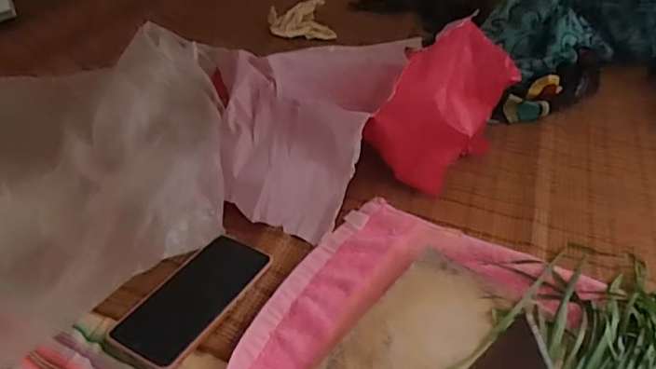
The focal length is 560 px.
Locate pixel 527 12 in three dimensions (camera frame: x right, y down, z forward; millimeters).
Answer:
(314, -270, 885)

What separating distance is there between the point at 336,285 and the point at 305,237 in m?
0.083

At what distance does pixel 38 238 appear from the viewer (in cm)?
53.1

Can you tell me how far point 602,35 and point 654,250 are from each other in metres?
0.485

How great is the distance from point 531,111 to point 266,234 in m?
0.465

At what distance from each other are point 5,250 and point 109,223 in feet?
0.355

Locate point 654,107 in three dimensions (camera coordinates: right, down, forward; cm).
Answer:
(51.8, -12.2, 89.4)

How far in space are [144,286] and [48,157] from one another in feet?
0.763

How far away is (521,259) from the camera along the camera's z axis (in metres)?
0.605

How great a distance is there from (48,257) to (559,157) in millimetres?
639

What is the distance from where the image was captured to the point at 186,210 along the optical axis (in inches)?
21.34

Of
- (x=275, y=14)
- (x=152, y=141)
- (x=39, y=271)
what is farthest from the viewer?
(x=275, y=14)

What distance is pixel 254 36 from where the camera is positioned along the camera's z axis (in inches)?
40.09

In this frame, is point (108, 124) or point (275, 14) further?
point (275, 14)

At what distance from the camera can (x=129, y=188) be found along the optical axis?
0.547m

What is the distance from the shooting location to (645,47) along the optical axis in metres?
0.950

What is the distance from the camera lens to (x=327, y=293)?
0.554 meters

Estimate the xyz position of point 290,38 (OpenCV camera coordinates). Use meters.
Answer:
(-0.067, -0.260, 1.004)

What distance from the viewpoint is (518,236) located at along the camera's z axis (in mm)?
649

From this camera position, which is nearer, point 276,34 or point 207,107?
point 207,107

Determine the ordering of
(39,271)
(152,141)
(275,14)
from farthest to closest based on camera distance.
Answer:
(275,14), (152,141), (39,271)

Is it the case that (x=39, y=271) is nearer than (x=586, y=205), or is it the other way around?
(x=39, y=271)

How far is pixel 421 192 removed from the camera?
69.7 centimetres
